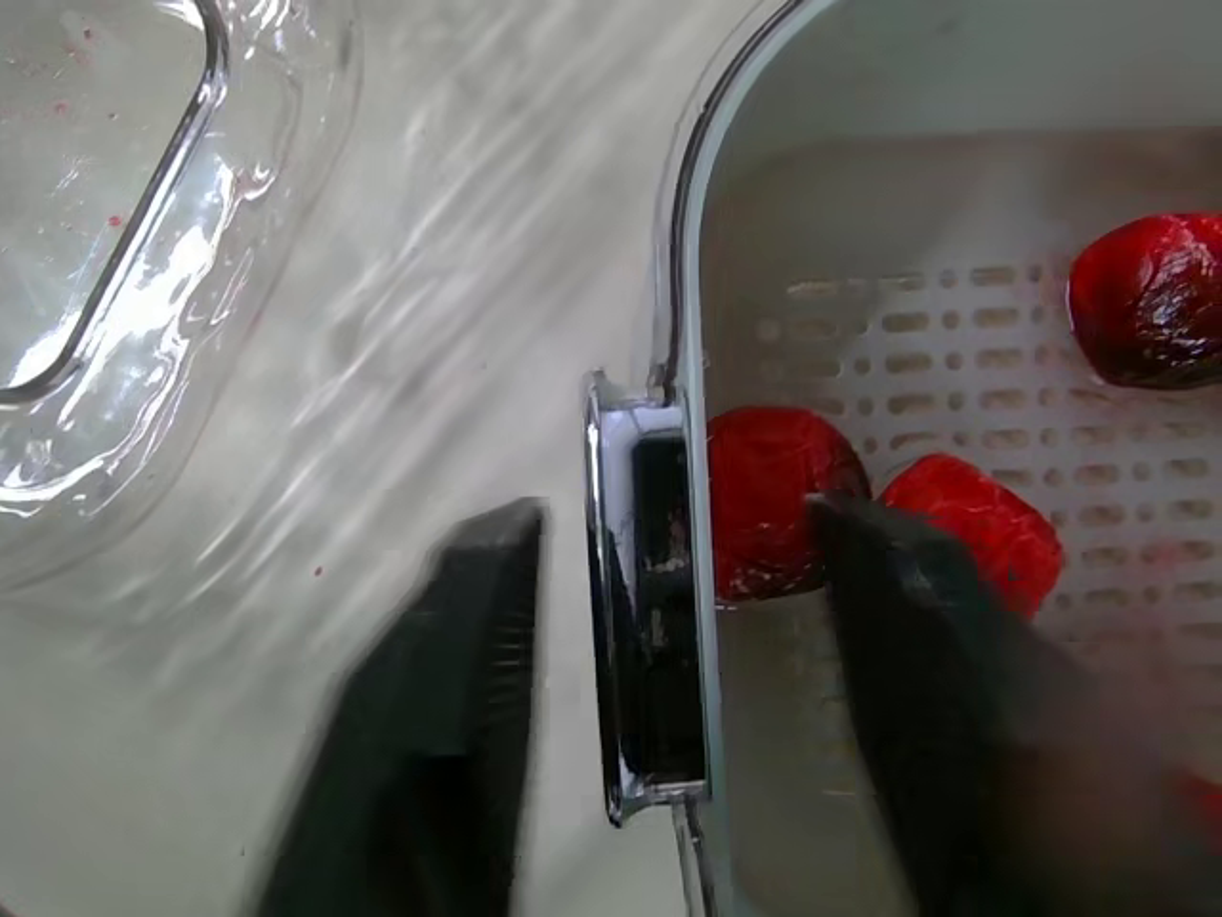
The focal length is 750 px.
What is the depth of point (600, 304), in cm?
15.9
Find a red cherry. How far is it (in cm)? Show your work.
Pixel: (774, 457)
Edges: (785, 407), (795, 590)
Apparent size = √((795 - 785)² + (590 - 407)²) = 183 px
Actual size ≈ 2.8 cm
Depth = focal length · actual size / apparent size = 750 · 2.8 / 183 = 11.5 cm
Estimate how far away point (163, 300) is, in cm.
15.4
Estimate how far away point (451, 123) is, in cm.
15.6
